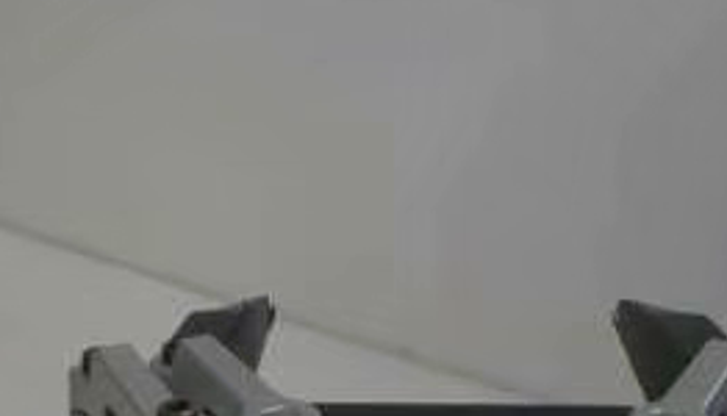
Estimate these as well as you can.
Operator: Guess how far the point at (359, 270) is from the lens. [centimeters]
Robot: 60.3 centimeters
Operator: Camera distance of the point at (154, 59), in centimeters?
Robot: 60.0 centimeters
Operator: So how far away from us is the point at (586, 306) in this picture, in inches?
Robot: 22.8 inches
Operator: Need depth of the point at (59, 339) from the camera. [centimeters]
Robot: 51.9 centimeters
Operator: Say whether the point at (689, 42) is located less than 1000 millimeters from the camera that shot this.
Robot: yes
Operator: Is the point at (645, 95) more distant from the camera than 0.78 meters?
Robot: no
